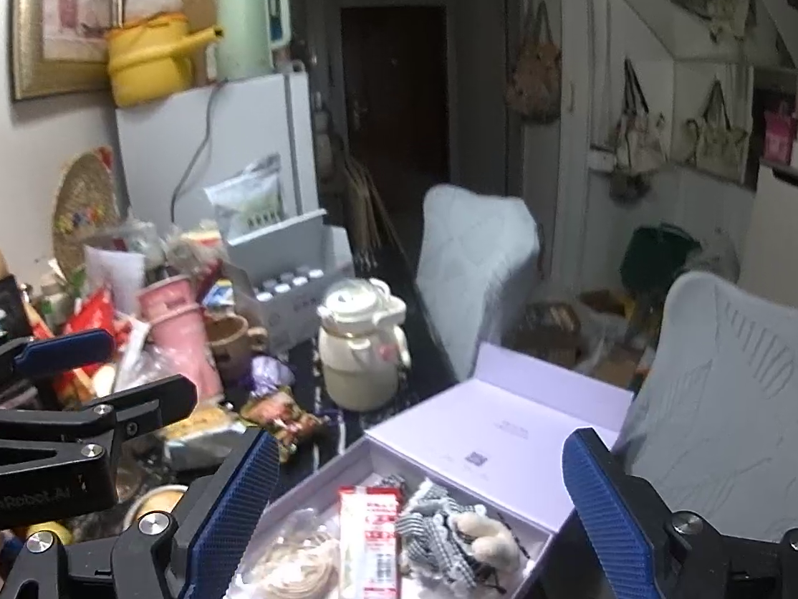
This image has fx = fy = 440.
1. Ignoring the half of the frame that the pink cup is in, which half remains to look at, left or right?
right
2. If this photo were rotated a full 360 degrees, would the pink cup end up to the right or left of the raised lid?
left
